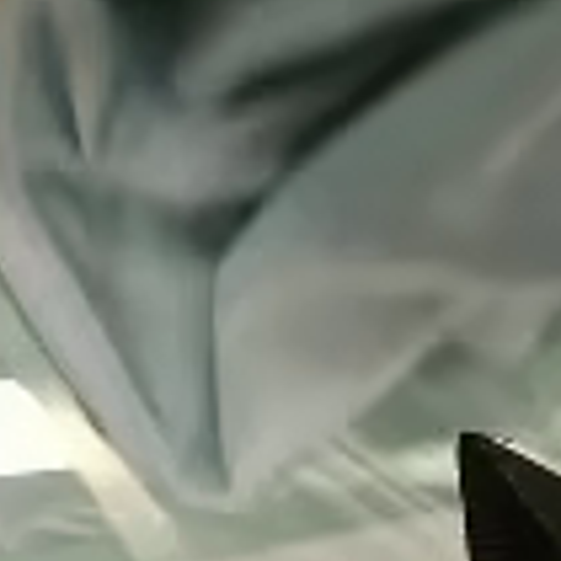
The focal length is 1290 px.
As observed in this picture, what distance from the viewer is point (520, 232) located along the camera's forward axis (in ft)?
1.05

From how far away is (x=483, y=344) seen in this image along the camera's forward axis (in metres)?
0.33

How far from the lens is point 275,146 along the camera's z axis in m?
0.26

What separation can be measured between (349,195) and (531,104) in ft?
0.19

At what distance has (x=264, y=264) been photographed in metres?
0.27

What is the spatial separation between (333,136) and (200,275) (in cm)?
4.1

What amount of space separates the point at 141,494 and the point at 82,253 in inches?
2.35

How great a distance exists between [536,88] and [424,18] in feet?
0.14

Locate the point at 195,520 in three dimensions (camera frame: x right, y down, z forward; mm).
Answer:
(-19, 53, 285)

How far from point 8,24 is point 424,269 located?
4.91 inches

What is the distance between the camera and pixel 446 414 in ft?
1.07

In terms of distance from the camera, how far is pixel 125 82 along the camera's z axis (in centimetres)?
23.5

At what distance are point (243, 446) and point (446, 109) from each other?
0.288 ft

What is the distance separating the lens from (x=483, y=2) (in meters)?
0.29

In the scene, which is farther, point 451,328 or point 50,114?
point 451,328

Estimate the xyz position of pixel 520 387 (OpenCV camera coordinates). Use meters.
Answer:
(0.063, 0.028, 0.343)

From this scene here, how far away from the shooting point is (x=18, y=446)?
247mm

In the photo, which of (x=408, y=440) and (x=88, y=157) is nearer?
(x=88, y=157)

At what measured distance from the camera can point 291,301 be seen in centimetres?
27.9

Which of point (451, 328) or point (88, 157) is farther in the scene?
point (451, 328)

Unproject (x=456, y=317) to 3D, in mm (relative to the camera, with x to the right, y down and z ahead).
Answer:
(43, 9, 316)
